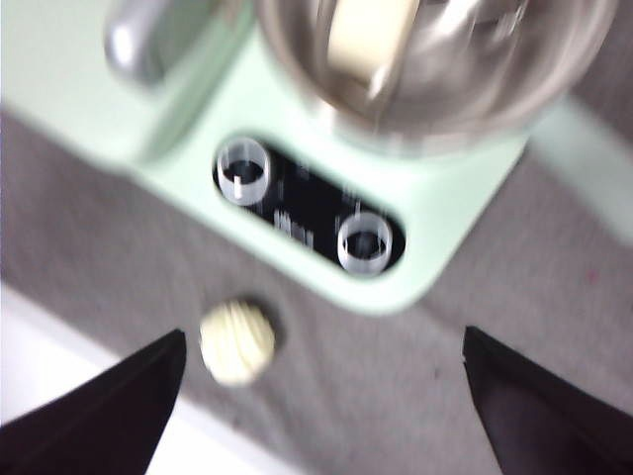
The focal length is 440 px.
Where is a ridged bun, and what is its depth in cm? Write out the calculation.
Pixel: (238, 341)
Edge pixels: (210, 310), (261, 372)
Apparent size = sqrt((261 - 210)^2 + (372 - 310)^2) = 80 px
Real size: about 6.2 cm
Depth = focal length * real size / apparent size = 440 * 6.2 / 80 = 34.1 cm
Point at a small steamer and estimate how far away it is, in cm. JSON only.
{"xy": [435, 59], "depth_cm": 23.6}
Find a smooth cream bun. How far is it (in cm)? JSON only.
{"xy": [368, 30], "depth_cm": 21.4}
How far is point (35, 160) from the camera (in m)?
0.36
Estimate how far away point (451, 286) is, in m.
0.33
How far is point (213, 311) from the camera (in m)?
0.35
